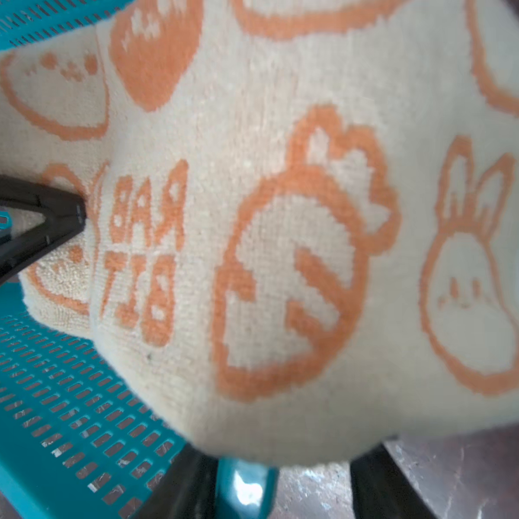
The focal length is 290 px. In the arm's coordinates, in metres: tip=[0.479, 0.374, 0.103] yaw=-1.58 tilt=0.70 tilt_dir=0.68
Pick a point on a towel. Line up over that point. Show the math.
Towel: pixel (315, 161)
Going straight down, the gripper lands at: (277, 428)
Error right in the picture ≈ 0.023 m
Error up in the picture ≈ 0.070 m
Picture right, in the arm's axes = (cos(yaw), sin(yaw)) = (cos(-1.58), sin(-1.58)) = (-0.009, -1.000)
Picture up, in the arm's axes = (-sin(yaw), cos(yaw)) = (1.000, -0.009)
Move = error right × picture right + error up × picture up = 0.023 × (-0.009, -1.000) + 0.070 × (1.000, -0.009) = (0.070, -0.024) m
New position = tip + move = (0.479, 0.374) + (0.070, -0.024) = (0.549, 0.350) m
Distance to move = √(0.070² + (-0.024)²) = 0.074 m
Already lined up (within 0.02 m)? 0.074 ≥ 0.02, so no
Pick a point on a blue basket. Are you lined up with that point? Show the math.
Blue basket: pixel (67, 442)
Going straight down, the gripper lands at: (277, 428)
Error right in the picture ≈ -0.128 m
Error up in the picture ≈ -0.035 m
Picture right, in the arm's axes = (cos(yaw), sin(yaw)) = (cos(-1.58), sin(-1.58)) = (-0.009, -1.000)
Picture up, in the arm's axes = (-sin(yaw), cos(yaw)) = (1.000, -0.009)
Move = error right × picture right + error up × picture up = -0.128 × (-0.009, -1.000) + (-0.035) × (1.000, -0.009) = (-0.034, 0.128) m
New position = tip + move = (0.479, 0.374) + (-0.034, 0.128) = (0.445, 0.502) m
Distance to move = √((-0.034)² + 0.128²) = 0.132 m
Lined up (within 0.02 m)? 0.132 ≥ 0.02, so no
